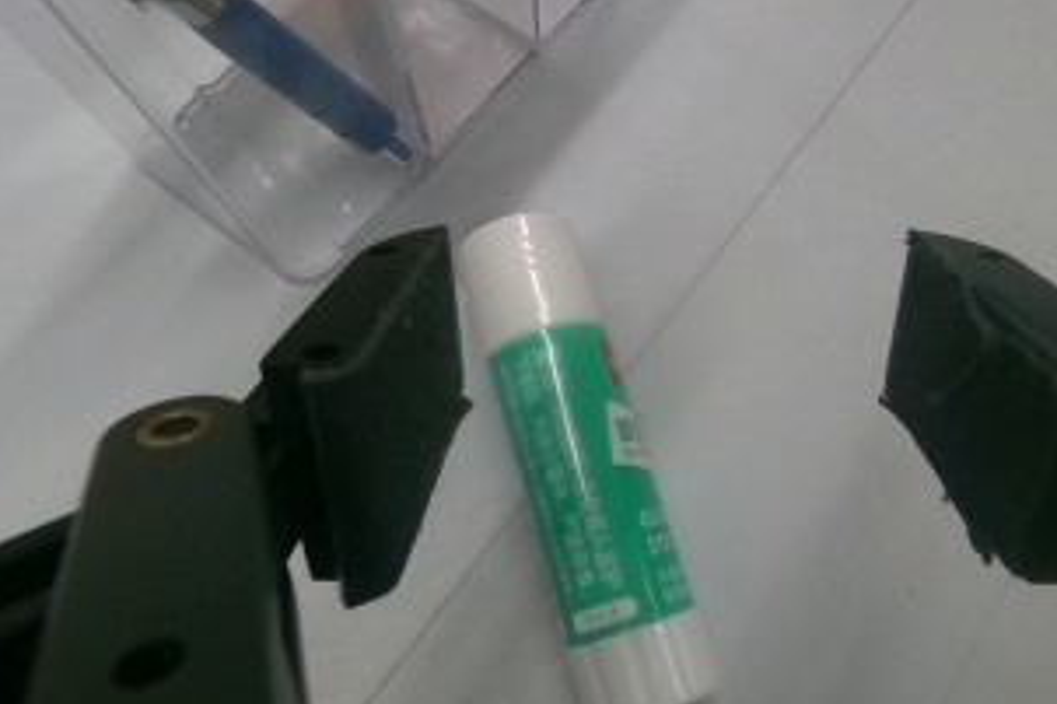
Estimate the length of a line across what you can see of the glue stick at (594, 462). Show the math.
Real size ≈ 2.3 cm
Edge pixels: (525, 483), (643, 448)
Size in the image = √((643 - 525)² + (483 - 448)²) = 123 px
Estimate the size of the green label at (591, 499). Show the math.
Real size ≈ 5.5 cm
Edge pixels: (540, 335), (632, 629)
Size in the image = √((632 - 540)² + (629 - 335)²) = 308 px
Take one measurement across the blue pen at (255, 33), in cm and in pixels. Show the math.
Real size ≈ 1.0 cm
Edge pixels: (237, 61), (268, 14)
Size in the image = √((268 - 237)² + (61 - 14)²) = 56 px
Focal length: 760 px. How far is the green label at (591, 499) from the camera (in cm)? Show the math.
Distance = focal length · real size / size in the image = 760 · 5.5 / 308 = 13.6 cm
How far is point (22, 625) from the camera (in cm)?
6.3
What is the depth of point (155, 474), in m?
0.068
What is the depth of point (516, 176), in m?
0.183
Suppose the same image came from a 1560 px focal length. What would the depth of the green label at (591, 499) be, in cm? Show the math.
Distance = focal length · real size / size in the image = 1560 · 5.5 / 308 = 27.9 cm
